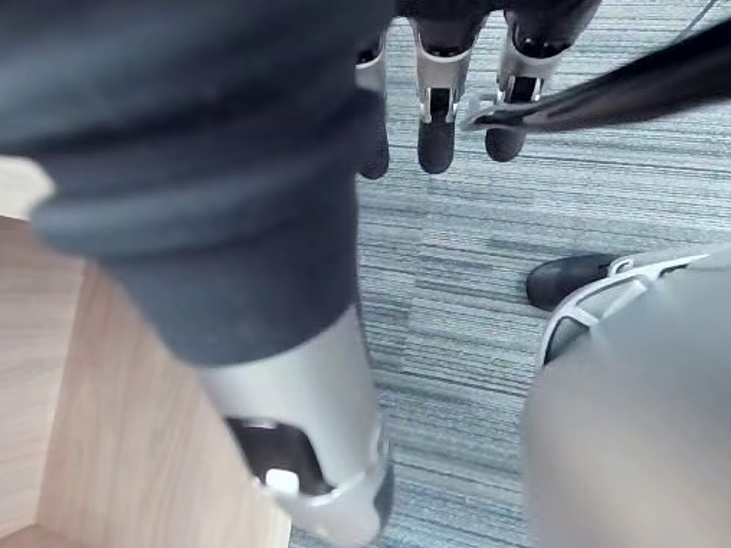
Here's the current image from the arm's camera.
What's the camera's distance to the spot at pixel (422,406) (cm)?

Depth: 58.0 cm.

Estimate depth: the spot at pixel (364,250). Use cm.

It's about 62.3 cm away.

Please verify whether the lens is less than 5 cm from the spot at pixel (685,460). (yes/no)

No.

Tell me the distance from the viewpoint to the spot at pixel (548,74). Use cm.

It's about 14.5 cm away.

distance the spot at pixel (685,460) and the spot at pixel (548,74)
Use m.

Roughly 0.123 m.

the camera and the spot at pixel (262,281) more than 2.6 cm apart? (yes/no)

Yes.

